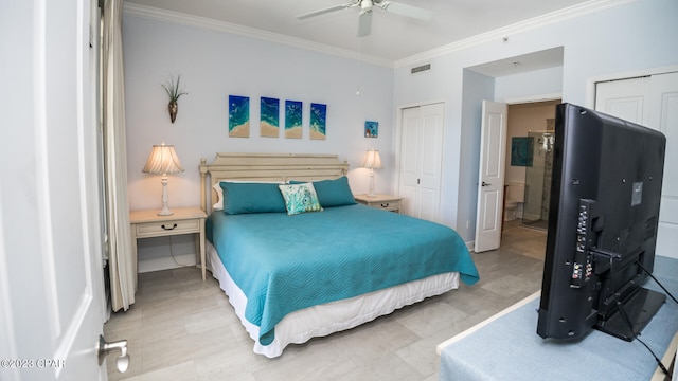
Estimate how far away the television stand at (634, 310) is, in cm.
113.4
